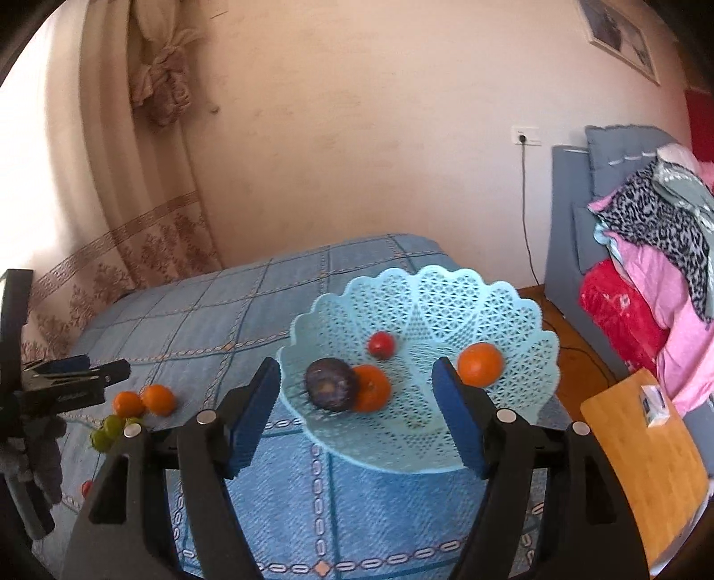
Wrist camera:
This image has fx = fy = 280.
Q: From where this photo was taken, how far away is the small red fruit near (383,345)?
Options: 3.0 in | 5.4 in | 17.7 in | 9.8 in
A: 9.8 in
Q: Ignore everything else; how wide is the small red fruit near (383,345)? (in inches)
A: 1.1 in.
Q: How much is the distance from the small red fruit near (383,345) to the dark purple fruit near (330,379)?
Options: 6.4 in | 3.2 in
A: 3.2 in
Q: What's the depth of the dark purple fruit near (330,379) in this frame?
Options: 3.2 in | 4.8 in | 7.1 in
A: 7.1 in
Q: Between the orange near (479,365) and the light blue lattice basket, which is further from where the shot was taken?
Options: the light blue lattice basket | the orange
A: the light blue lattice basket
